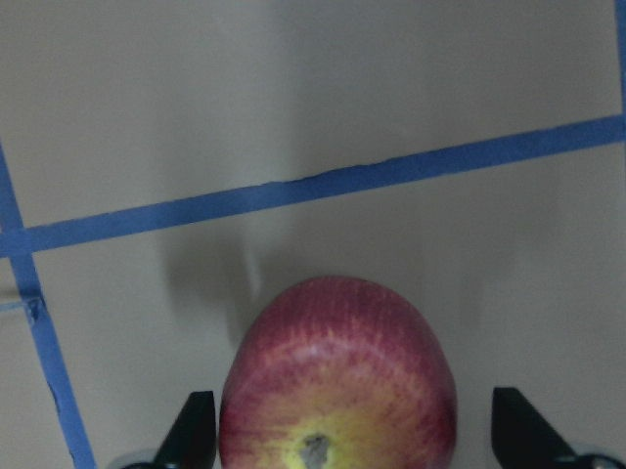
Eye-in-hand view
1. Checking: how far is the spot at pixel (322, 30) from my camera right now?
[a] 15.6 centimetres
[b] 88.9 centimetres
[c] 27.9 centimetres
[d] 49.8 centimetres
[a] 15.6 centimetres
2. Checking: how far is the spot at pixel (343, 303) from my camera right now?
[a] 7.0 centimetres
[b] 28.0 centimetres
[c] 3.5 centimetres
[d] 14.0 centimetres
[d] 14.0 centimetres
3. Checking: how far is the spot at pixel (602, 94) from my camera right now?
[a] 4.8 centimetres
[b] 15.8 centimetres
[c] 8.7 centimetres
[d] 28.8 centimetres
[b] 15.8 centimetres
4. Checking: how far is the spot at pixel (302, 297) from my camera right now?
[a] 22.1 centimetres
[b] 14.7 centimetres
[b] 14.7 centimetres
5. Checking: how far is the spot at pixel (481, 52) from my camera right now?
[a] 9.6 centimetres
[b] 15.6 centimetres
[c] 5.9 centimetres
[b] 15.6 centimetres
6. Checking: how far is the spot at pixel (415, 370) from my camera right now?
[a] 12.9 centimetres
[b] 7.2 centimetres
[a] 12.9 centimetres
